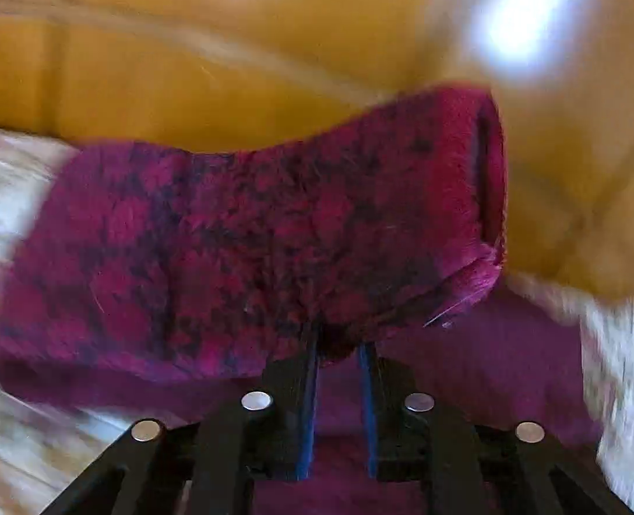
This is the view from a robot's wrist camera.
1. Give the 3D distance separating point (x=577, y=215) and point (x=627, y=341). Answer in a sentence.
The segment joining point (x=577, y=215) and point (x=627, y=341) has a length of 14.8 in.
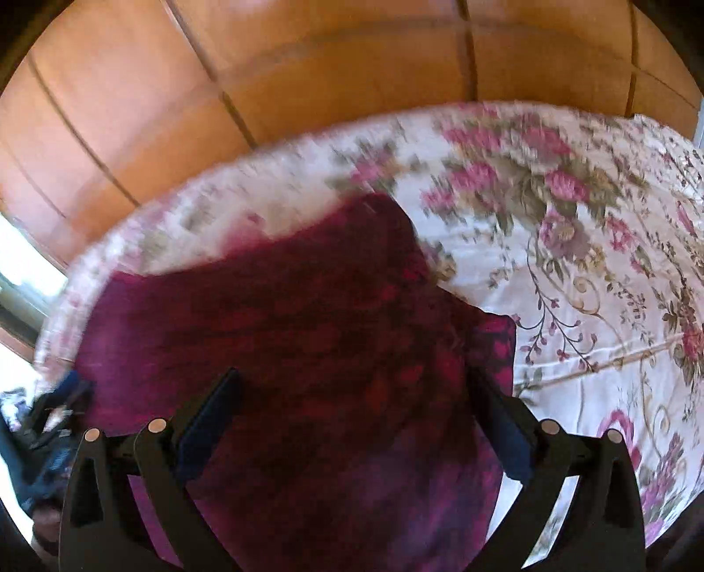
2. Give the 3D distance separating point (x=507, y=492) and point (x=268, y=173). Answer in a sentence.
The segment joining point (x=507, y=492) and point (x=268, y=173) has a length of 15.3 in.
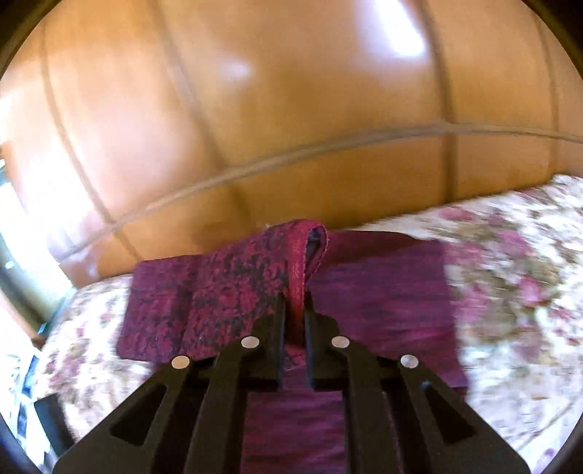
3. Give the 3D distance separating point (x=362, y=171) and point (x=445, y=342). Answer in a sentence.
The segment joining point (x=362, y=171) and point (x=445, y=342) has a length of 11.4 in.
